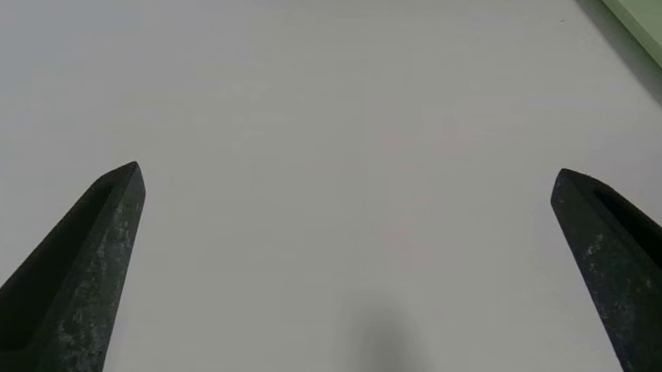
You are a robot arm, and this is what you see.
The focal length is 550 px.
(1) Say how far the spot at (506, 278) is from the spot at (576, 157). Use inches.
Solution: 3.0 inches.
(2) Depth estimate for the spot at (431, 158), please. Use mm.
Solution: 253 millimetres.
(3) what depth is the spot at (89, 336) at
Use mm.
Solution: 89 millimetres.
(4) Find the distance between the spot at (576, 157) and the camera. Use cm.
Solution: 24.6 centimetres.
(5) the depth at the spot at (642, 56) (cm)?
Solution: 29.5 centimetres.
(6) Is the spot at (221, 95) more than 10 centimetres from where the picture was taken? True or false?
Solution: True.
